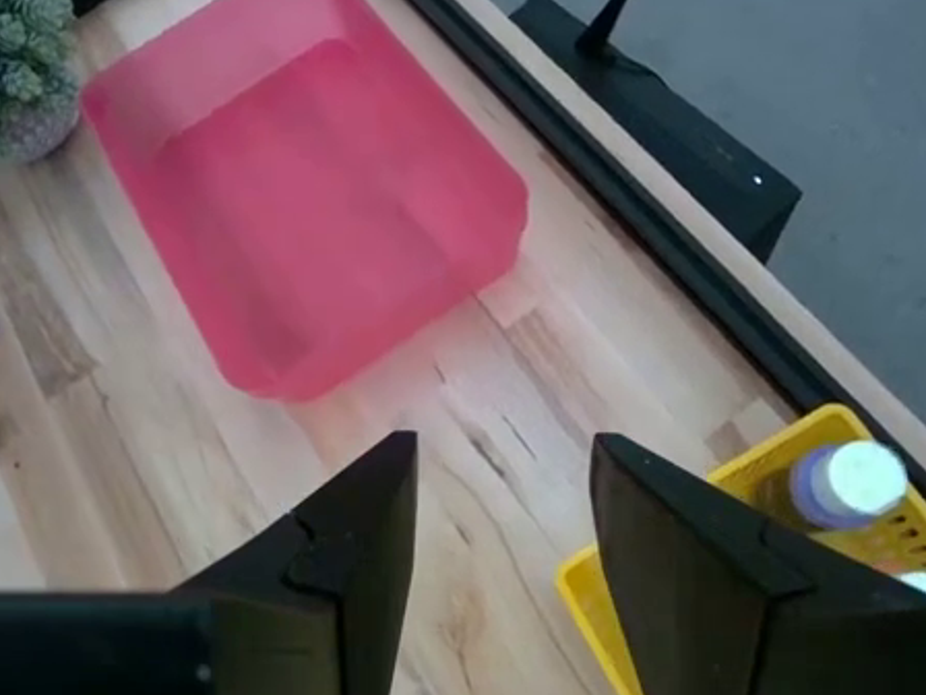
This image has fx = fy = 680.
Q: What's the along-axis gap between the gripper tips and the pink tray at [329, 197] (centimetres)? Digits only.
A: 36.3
Q: I need to line up with the yellow basket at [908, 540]. How far sideways (centimetres)? Digits only. Positive means left.
A: -20.0
Q: For the fingertips to meet the white cap at [858, 478], what sideways, vertical and forward/back shift is required (centimetres)? Digits only. Use signs: + is left and down and forward.
A: (-14.5, 7.9, 12.2)
Q: how far left or right do the fingers have to go to be in line with the pink tray
(in centimetres) Digits only. Count left as positive.
A: 8.8
Q: What forward advance puts the fingertips level with the yellow basket (centimetres)? Digits only.
A: 15.9
Q: Which vertical way does the arm shift, in its camera's picture, to aim straight at the yellow basket?
A: down
